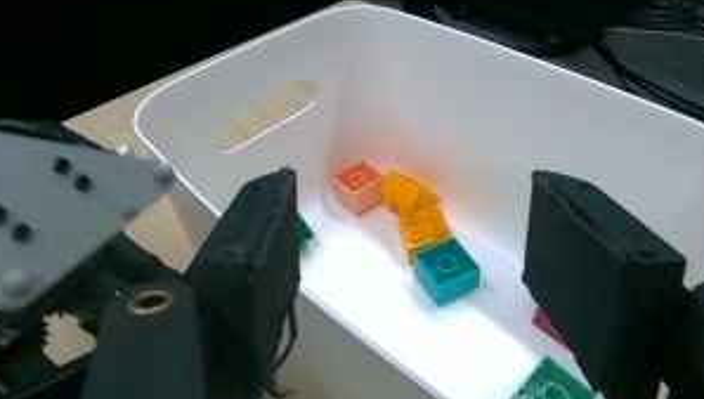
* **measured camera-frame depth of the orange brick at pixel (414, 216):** 36.1 centimetres
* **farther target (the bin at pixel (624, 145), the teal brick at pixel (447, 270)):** the teal brick
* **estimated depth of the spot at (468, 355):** 30.8 centimetres
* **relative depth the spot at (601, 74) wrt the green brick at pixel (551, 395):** 137.2 centimetres
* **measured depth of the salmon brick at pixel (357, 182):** 38.6 centimetres
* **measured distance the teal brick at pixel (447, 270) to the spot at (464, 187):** 6.6 centimetres
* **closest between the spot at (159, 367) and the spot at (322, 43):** the spot at (159, 367)
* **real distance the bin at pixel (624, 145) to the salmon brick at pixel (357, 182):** 18.8 centimetres
